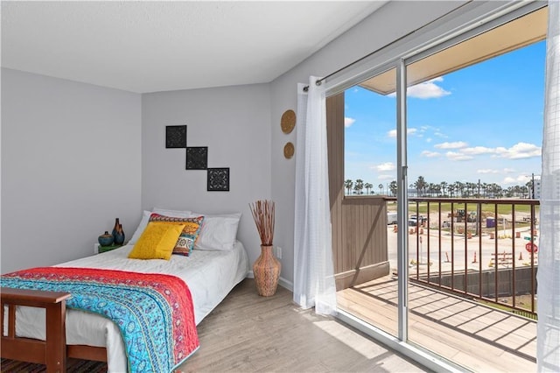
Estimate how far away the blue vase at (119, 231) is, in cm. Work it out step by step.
Opposite edges: (116, 218), (121, 245)
Physical size: about 35.5 cm
Size in the image = sqrt((121 - 116)^2 + (245 - 218)^2) = 27 px
Focal length: about 290 px
Distance from the camera = focal length * physical size / size in the image = 290 * 35.5 / 27 = 381.3 cm
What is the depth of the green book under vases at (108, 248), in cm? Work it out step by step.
Opposite edges: (94, 246), (121, 246)
Physical size: about 33.7 cm
Size in the image = 121 - 94 = 27 px
Distance from the camera = focal length * physical size / size in the image = 290 * 33.7 / 27 = 362.0 cm
